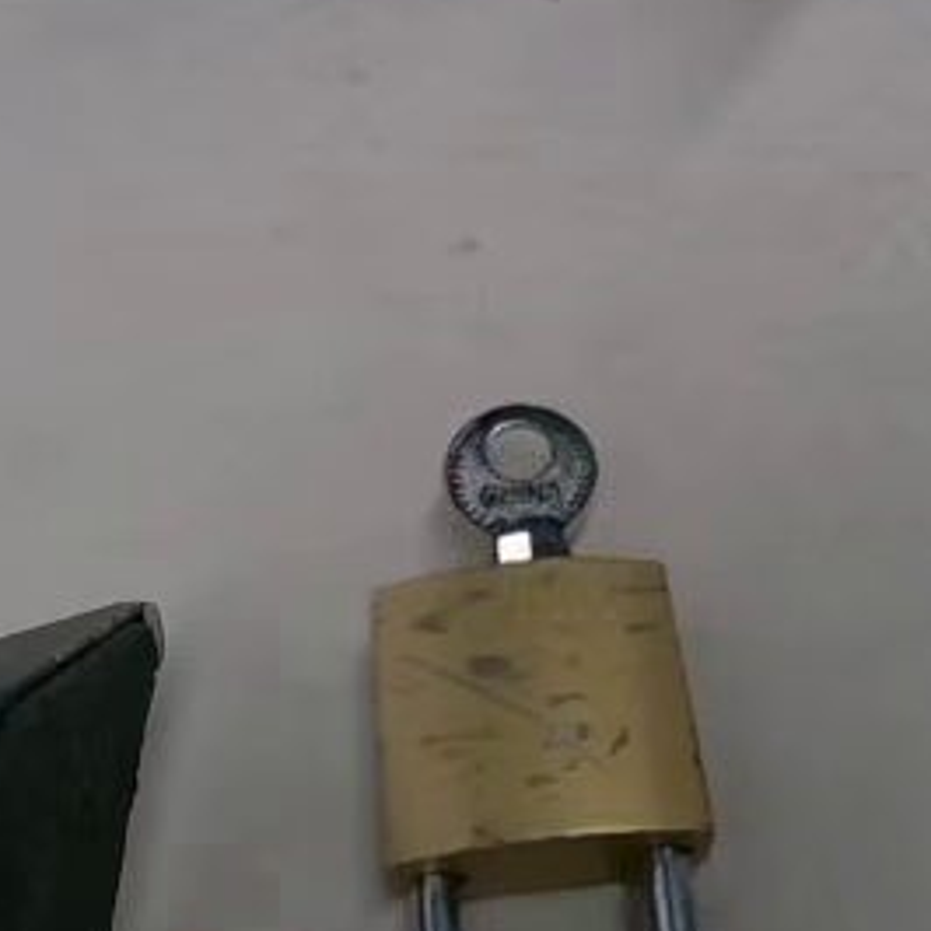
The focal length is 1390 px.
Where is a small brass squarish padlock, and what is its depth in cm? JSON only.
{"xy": [540, 736], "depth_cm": 9.3}
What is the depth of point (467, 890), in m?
0.095
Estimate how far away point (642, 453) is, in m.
0.115
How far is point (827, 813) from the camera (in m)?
0.099
